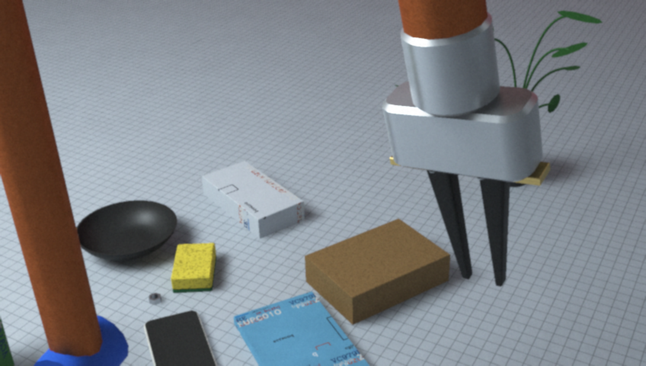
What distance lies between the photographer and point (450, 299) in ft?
3.625

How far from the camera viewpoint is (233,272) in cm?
117.3

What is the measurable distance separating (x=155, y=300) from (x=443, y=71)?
76.3cm

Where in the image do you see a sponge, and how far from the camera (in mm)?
(193, 268), 1139 mm

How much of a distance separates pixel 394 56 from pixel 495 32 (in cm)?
32.3

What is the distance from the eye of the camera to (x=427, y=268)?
1.101 meters

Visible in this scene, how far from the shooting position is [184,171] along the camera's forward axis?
4.756 ft

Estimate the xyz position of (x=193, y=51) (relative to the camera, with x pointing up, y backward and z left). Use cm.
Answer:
(33.8, -200.6, 33.4)

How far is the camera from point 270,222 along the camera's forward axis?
1.249m

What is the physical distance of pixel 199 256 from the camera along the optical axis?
1164 mm

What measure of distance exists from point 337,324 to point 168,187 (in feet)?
1.630

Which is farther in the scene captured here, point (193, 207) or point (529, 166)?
point (193, 207)

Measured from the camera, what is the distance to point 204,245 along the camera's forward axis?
3.904 feet

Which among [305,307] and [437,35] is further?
[305,307]

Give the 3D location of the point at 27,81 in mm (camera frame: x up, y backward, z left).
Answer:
(80, -611, 231)

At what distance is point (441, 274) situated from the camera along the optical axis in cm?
112.5

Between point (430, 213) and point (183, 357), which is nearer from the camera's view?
point (183, 357)

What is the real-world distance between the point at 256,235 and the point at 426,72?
0.834 metres
